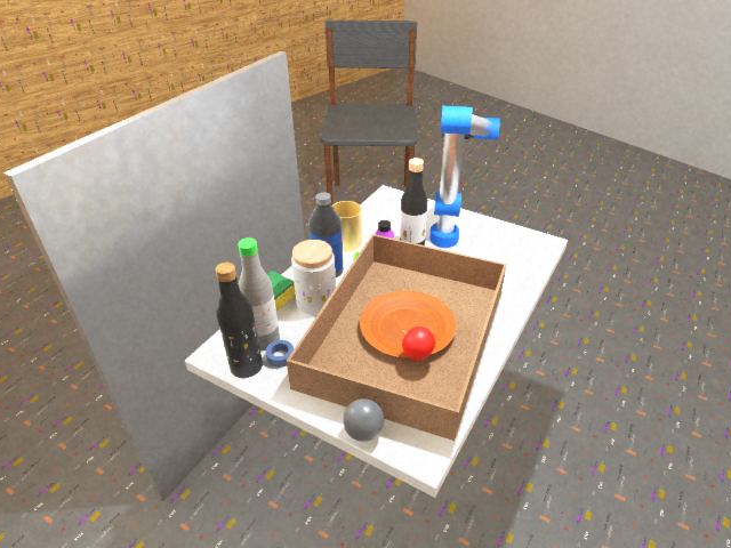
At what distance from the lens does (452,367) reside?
102.3cm

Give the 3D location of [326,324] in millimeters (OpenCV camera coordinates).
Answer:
(-75, 98, 1073)

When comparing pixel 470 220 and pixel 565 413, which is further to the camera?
pixel 565 413

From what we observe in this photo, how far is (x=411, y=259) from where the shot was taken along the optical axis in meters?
1.227

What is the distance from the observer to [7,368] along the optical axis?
2067 millimetres

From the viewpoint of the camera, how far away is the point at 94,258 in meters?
1.172

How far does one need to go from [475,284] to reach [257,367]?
494 millimetres

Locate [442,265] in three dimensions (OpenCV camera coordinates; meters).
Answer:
(0.168, -0.019, 1.203)

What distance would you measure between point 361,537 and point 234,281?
999 millimetres

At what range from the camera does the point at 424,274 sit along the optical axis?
1234 mm

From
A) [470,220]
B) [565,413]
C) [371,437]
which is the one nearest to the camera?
[371,437]

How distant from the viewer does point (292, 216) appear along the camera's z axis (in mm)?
1760

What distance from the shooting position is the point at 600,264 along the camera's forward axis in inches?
98.34

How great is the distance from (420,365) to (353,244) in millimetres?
384

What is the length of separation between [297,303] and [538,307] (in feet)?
4.673

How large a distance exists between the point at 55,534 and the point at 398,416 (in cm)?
123.5

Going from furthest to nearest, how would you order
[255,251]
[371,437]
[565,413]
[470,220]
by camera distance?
[565,413] → [470,220] → [255,251] → [371,437]

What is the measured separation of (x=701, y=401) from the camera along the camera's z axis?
1.896 metres

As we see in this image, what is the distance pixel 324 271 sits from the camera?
1.070 meters

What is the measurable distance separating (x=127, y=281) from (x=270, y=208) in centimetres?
49.8

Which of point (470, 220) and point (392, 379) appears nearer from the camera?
point (392, 379)

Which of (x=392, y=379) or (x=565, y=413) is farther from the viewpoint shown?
(x=565, y=413)

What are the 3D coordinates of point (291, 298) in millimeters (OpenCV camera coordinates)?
(-155, 52, 1177)
